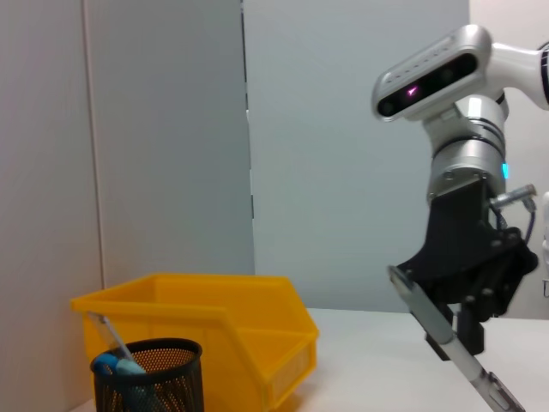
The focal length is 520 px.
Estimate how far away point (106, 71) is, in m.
0.629
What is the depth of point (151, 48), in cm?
71.0
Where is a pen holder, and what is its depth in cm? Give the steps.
Pixel: (170, 386)
Endpoints: (93, 375), (201, 375)
Apparent span = 201 - 93 = 108 px
Real span ~ 7.6 cm
Depth = focal length * real span / apparent span = 520 * 7.6 / 108 = 36.6 cm
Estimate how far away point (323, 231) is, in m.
0.963
